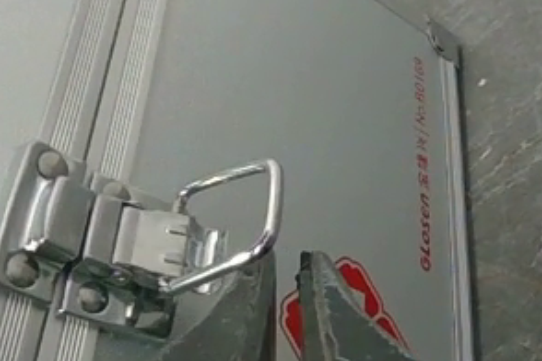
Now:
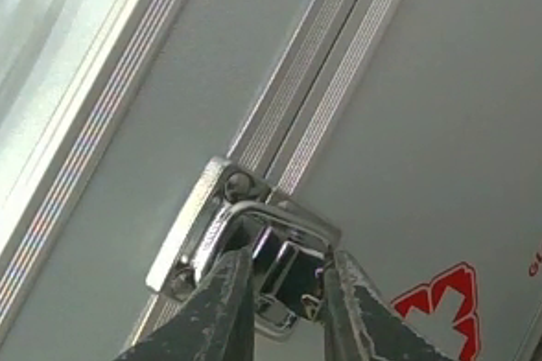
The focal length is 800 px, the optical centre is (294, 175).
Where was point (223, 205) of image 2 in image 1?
moved
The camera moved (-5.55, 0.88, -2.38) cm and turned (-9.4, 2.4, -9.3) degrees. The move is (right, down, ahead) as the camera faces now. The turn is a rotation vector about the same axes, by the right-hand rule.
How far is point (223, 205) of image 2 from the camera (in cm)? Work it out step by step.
Same point in image 1: it moved, so can't triangulate
Depth by eye ≈ 15.3 cm
